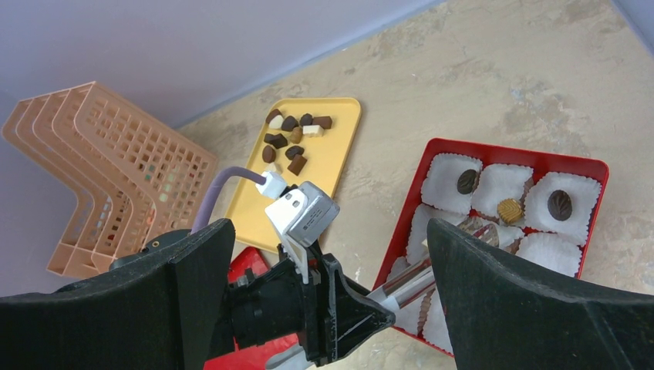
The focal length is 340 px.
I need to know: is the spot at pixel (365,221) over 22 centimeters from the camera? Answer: Yes.
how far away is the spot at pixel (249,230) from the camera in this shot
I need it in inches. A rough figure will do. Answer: Approximately 24 inches.
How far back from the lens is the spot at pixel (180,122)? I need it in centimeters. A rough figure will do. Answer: The depth is 90 centimeters.
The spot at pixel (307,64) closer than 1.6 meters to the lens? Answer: Yes.
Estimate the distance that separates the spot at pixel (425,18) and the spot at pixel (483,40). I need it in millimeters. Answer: My estimate is 133 millimeters.
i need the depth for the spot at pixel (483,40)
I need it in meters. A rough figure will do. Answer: Maybe 0.54 meters.
